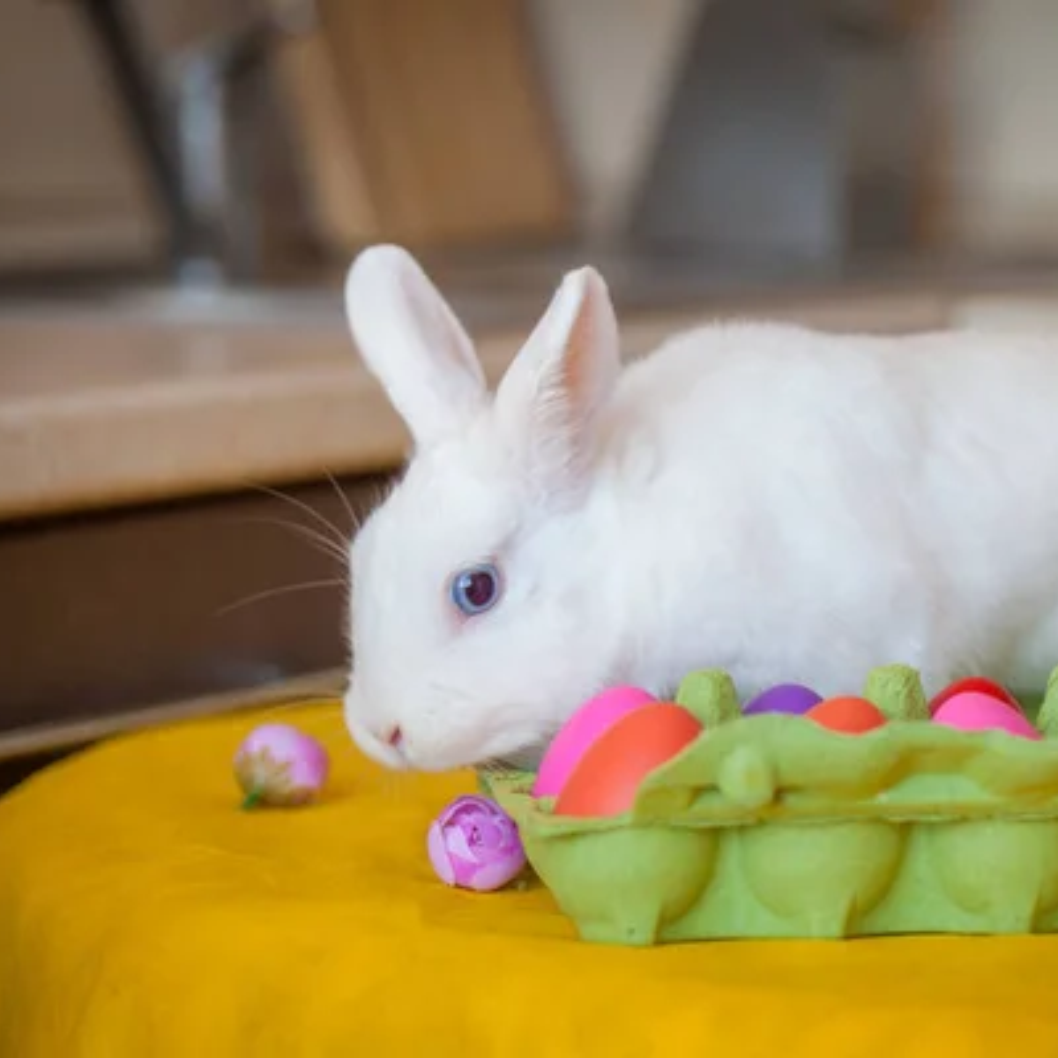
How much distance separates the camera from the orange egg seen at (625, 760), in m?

Approximately 0.951 metres.

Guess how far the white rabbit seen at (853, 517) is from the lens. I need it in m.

Approximately 1.074 metres.

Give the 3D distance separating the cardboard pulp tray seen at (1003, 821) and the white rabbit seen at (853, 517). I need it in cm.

Approximately 15.3 centimetres.

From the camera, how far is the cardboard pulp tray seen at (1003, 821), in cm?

Approximately 94.7 centimetres.

